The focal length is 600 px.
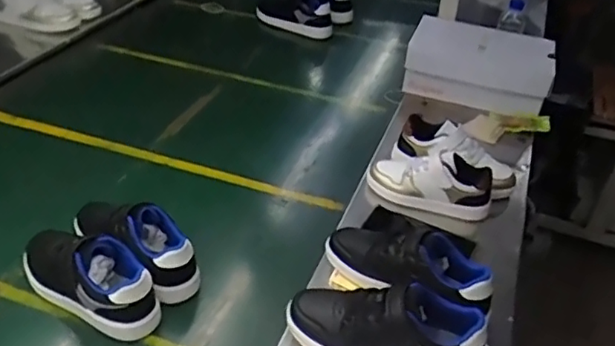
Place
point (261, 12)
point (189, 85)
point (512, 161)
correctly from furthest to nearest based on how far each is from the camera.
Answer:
point (261, 12), point (189, 85), point (512, 161)

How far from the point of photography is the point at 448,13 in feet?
4.660

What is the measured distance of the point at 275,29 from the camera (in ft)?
5.274

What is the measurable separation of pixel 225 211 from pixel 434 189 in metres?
0.656

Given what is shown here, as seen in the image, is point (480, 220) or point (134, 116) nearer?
point (480, 220)

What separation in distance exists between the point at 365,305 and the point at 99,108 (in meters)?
1.028

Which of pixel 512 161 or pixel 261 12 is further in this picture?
pixel 261 12

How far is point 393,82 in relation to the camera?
124.7 cm

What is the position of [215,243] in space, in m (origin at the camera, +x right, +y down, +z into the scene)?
(-0.233, 0.176, 1.504)

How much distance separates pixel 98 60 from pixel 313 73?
1.872 feet

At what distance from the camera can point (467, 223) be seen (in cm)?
91.5

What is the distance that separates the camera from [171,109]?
142.1 centimetres

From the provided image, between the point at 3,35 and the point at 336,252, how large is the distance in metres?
1.065

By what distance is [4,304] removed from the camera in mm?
775

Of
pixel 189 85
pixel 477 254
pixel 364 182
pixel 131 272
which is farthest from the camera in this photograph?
pixel 189 85

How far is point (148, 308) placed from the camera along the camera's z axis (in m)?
0.756

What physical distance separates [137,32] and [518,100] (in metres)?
0.869

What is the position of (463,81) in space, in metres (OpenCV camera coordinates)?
(0.309, -0.182, 1.188)

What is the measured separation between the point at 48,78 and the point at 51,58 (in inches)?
2.02

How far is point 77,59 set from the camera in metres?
1.433

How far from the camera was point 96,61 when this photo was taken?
4.691 ft

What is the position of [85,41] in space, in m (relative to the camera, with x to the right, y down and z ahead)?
(-0.529, -0.313, 1.426)

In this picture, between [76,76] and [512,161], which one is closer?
[512,161]
